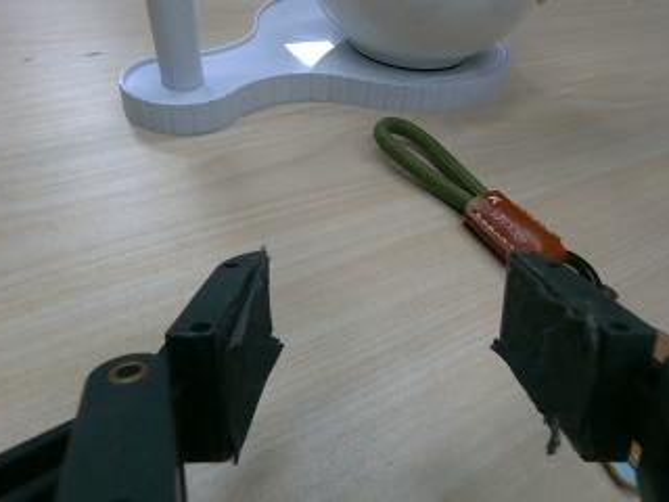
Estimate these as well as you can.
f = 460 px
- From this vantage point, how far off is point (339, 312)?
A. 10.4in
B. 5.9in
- B
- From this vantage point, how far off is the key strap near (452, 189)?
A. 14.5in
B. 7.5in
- B
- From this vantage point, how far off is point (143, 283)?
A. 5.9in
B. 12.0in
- A
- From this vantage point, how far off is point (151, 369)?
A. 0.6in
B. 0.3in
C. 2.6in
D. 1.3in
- C
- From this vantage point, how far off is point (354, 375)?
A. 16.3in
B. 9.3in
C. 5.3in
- C
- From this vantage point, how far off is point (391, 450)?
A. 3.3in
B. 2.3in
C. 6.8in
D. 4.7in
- D
